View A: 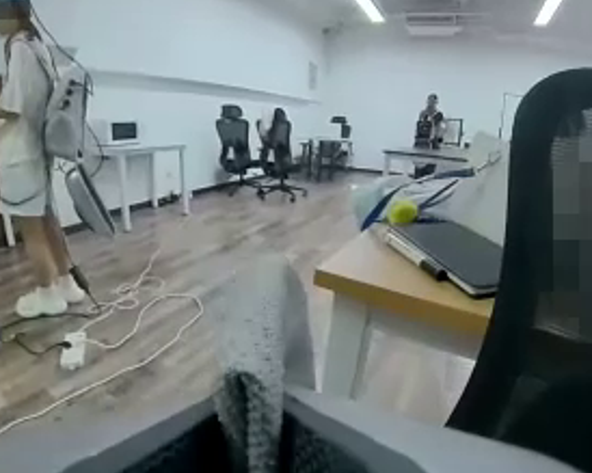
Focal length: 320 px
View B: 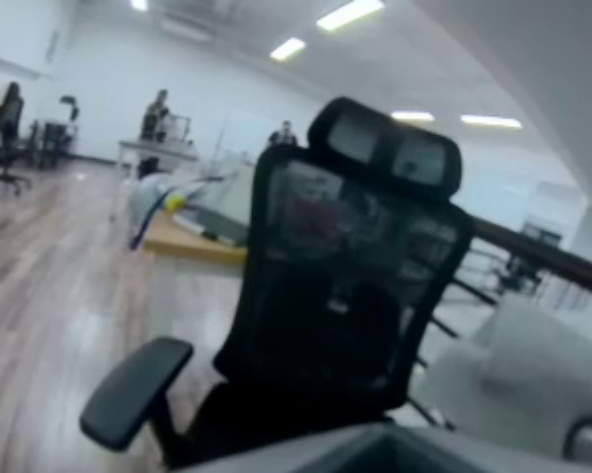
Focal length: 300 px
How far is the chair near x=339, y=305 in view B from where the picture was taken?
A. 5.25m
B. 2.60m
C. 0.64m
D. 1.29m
C
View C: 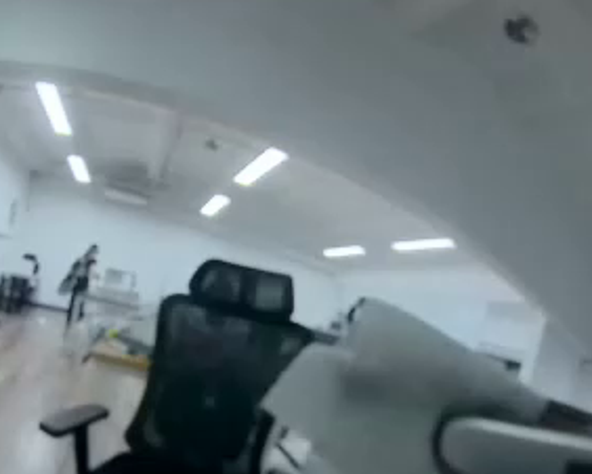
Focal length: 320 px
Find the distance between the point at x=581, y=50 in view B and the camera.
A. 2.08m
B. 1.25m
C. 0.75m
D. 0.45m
B
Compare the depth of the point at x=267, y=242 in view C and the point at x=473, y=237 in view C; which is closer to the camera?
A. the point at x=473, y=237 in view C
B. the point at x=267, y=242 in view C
A
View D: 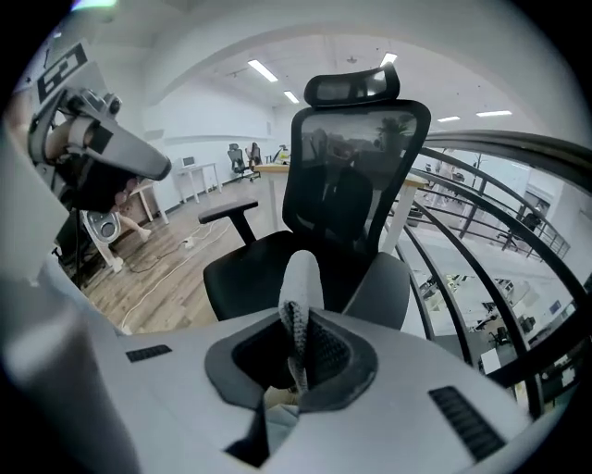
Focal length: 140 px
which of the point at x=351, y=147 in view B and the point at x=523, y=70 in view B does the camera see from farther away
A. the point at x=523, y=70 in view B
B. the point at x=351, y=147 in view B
A
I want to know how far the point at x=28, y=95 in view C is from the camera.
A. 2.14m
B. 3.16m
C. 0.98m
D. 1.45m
B
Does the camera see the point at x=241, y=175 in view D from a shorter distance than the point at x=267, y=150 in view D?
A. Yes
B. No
A
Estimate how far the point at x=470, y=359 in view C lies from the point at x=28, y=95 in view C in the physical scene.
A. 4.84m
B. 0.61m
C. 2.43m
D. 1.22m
A
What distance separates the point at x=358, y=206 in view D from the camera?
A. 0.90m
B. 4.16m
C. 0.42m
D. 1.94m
C
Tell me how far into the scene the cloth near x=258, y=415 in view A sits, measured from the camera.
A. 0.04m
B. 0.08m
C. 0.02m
B
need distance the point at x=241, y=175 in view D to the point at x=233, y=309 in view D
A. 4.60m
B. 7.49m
A
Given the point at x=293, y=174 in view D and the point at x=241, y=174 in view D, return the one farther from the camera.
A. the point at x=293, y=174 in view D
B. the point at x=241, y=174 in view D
B
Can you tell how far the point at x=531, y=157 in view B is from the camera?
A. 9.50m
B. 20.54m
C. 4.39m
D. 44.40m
C
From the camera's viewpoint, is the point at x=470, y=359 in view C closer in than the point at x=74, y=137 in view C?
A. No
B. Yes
B
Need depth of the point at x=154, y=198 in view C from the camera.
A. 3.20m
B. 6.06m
B
